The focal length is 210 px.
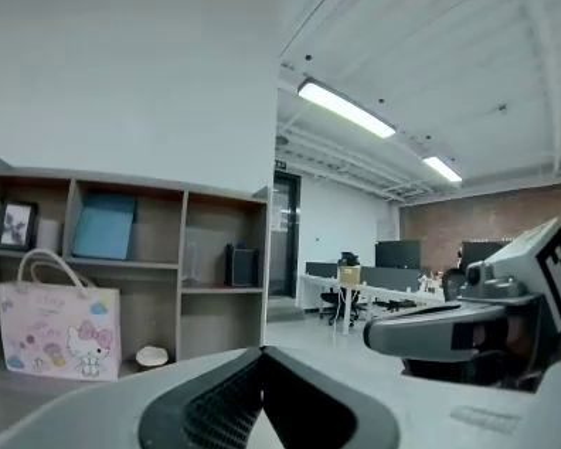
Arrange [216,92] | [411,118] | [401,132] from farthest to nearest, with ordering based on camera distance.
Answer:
[401,132] > [411,118] > [216,92]

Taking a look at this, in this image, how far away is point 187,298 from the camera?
2.081 feet

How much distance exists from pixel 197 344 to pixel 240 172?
64.2 centimetres

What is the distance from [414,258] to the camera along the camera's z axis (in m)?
2.231

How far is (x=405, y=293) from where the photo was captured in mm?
2120

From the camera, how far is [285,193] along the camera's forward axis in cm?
395.1

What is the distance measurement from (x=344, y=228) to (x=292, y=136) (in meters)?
2.309

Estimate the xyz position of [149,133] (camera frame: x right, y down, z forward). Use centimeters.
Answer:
(-44.8, -32.4, 64.4)

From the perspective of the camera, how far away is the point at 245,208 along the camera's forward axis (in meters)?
0.754

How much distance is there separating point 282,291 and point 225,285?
3.237 metres

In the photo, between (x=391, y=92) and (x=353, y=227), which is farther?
(x=353, y=227)

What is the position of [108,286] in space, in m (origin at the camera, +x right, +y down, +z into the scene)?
(-0.529, 0.184, 0.524)

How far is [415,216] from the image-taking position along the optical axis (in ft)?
16.479

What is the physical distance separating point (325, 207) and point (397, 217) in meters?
2.492

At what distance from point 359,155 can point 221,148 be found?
3197mm

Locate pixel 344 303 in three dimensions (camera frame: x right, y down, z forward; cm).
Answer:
(105.7, 127.2, 324.9)

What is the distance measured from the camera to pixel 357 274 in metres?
2.696

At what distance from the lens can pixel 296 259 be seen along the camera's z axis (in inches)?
149.48

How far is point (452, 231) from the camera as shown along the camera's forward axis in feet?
13.880

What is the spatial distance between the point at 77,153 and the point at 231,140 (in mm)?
550

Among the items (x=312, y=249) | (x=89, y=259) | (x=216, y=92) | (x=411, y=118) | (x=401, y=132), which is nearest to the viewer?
(x=89, y=259)

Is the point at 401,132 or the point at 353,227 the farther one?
the point at 353,227

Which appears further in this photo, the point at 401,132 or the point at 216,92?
the point at 401,132
